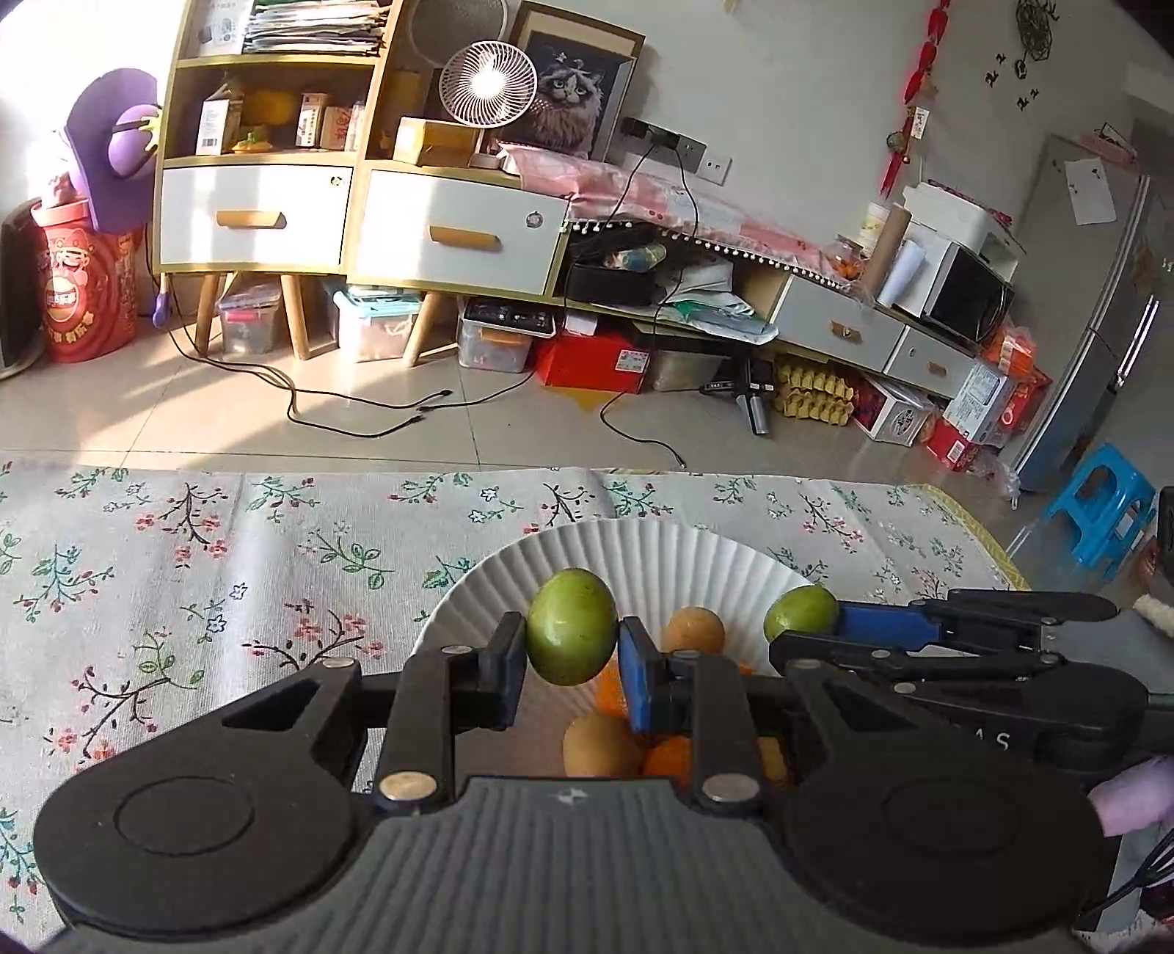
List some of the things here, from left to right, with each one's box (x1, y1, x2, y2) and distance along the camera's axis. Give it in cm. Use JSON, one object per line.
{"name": "clear plastic storage box", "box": [217, 282, 282, 355], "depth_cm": 86.6}
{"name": "clear plastic storage box", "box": [327, 283, 423, 363], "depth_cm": 96.7}
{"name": "white plate", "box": [414, 519, 809, 776], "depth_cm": 23.3}
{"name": "white fan", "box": [439, 41, 537, 167], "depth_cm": 78.7}
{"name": "clear plastic storage box", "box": [458, 318, 533, 374], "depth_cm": 105.9}
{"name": "framed cat picture", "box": [497, 0, 645, 161], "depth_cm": 88.5}
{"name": "red box", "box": [535, 328, 650, 393], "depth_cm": 111.5}
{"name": "brown round fruit", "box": [563, 713, 643, 778], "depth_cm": 16.0}
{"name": "orange fruit", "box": [595, 656, 628, 719], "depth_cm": 17.9}
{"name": "orange fruit", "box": [642, 735, 693, 786], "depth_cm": 15.9}
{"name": "brown round fruit", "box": [660, 606, 726, 655], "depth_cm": 20.2}
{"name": "microwave", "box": [894, 222, 1014, 346], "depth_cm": 117.8}
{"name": "red box", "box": [926, 418, 980, 472], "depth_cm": 152.9}
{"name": "red box", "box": [1000, 369, 1052, 434], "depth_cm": 138.2}

